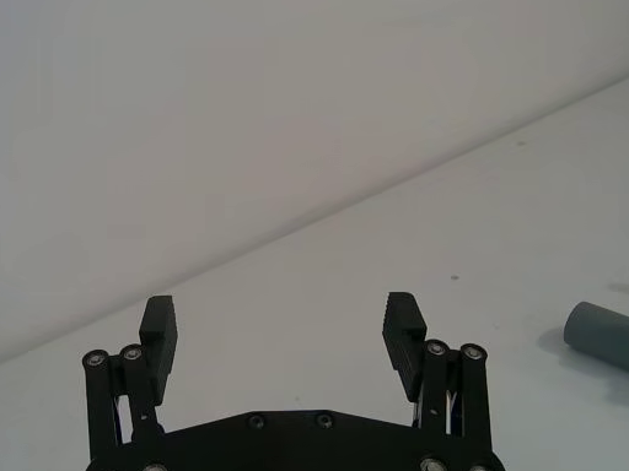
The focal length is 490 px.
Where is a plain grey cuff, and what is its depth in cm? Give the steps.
Position in the image: (608, 340)
Opposite edges: (607, 363), (623, 315)
Apparent size = √((623 − 607)² + (363 − 315)²) = 51 px
True size ≈ 3.1 cm
Distance from the camera = focal length × true size ÷ apparent size = 490 × 3.1 ÷ 51 = 29.8 cm
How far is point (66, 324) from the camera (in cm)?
42.1
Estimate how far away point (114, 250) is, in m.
0.42
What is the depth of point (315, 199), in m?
0.51
